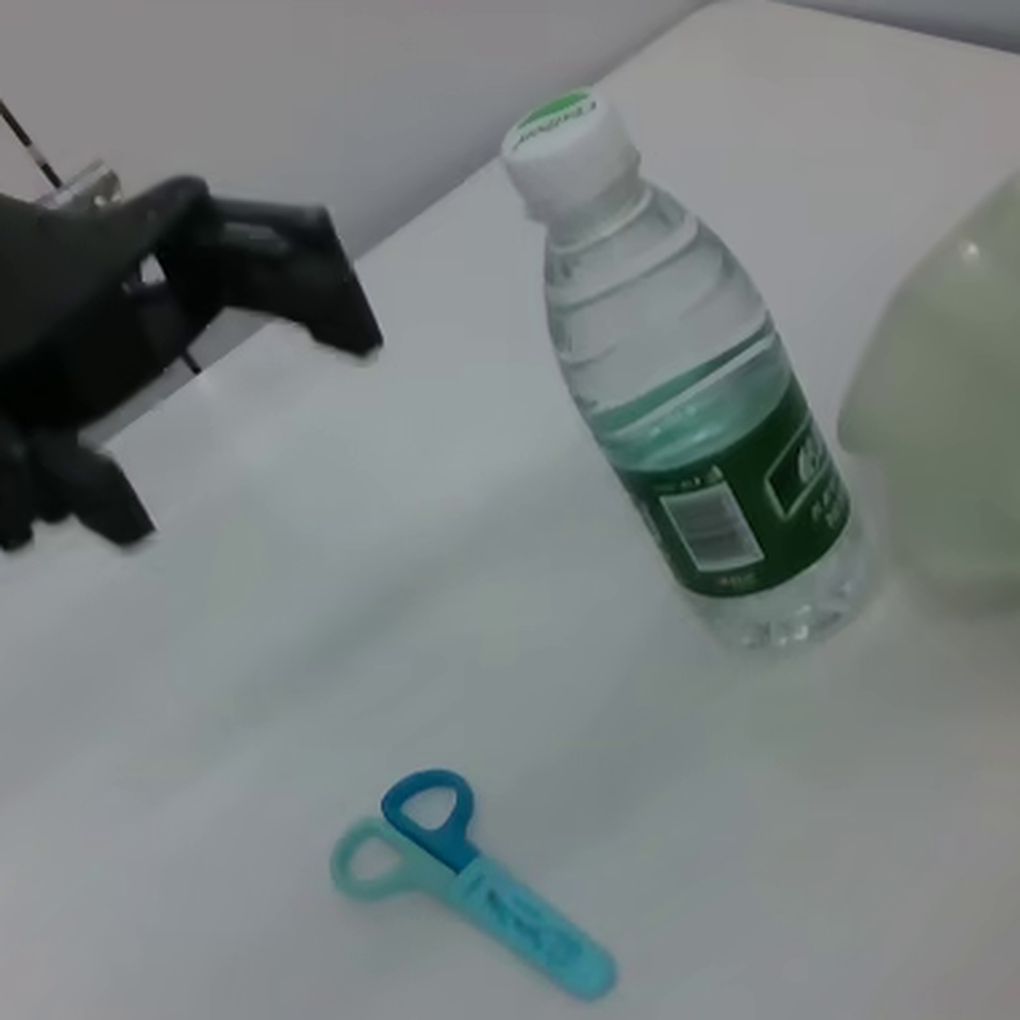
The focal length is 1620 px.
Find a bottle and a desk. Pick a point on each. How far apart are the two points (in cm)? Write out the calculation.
Bottle: at (696, 438), depth: about 45.1 cm
Desk: at (948, 1002), depth: about 39.3 cm
Offset in the image plane: about 15.2 cm
Depth offset = 45.1 - 39.3 = 5.8 cm
Distance = sqrt(offset in the image plane^2 + depth offset^2) = sqrt(15.2^2 + 5.8^2) = 16.3 cm
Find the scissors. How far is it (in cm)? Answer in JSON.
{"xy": [471, 879], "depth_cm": 48.7}
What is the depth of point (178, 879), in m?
0.57
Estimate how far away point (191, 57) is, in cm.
81.2
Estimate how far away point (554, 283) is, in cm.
44.5
